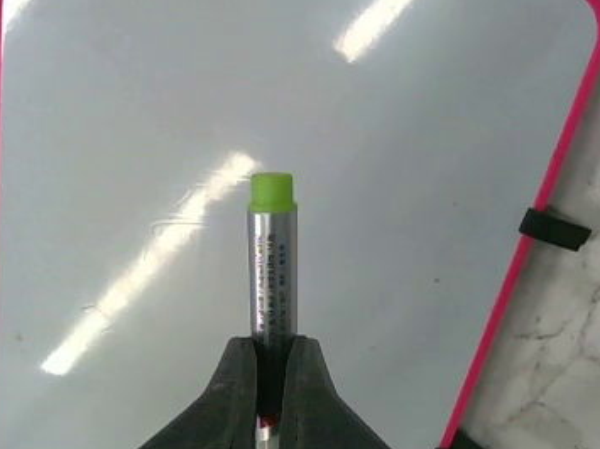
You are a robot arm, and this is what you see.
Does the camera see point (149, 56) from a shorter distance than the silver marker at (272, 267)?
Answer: No
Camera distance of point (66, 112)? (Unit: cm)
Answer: 36.4 cm
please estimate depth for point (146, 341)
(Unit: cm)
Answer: 40.2 cm
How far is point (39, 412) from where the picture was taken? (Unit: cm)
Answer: 43.8 cm
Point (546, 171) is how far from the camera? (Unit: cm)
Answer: 31.7 cm
